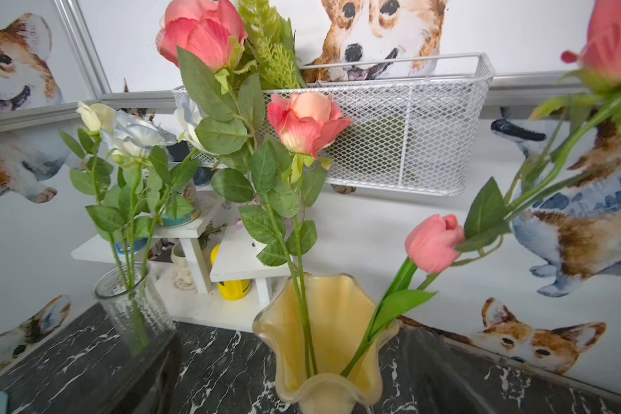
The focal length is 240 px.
[INFO] lateral move to align with the creamy-yellow vase located at [341, 306]: right by 6 centimetres
[INFO] the creamy-yellow vase located at [341, 306] offset from the jaw tips along pointing direction: 16 centimetres
